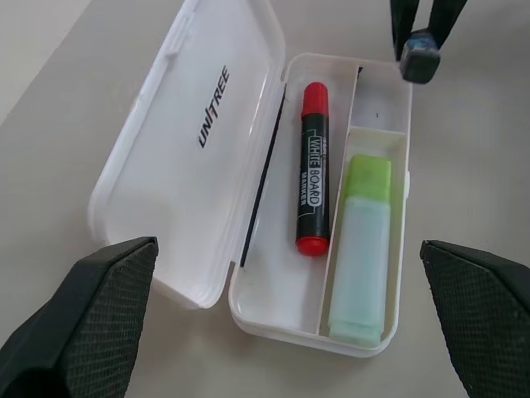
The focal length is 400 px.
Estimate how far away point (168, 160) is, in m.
0.172
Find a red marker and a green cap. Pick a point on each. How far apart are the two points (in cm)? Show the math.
Red marker: pixel (312, 221), depth ≈ 21.1 cm
Green cap: pixel (370, 173), depth ≈ 22.2 cm
Offset in the image plane ≈ 4.3 cm
Depth offset = 22.2 - 21.1 = 1.1 cm
Total distance = sqrt(offset in the image plane^2 + depth offset^2) = sqrt(4.3^2 + 1.1^2) = 4.4 cm
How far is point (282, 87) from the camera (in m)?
0.263
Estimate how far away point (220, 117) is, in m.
0.211
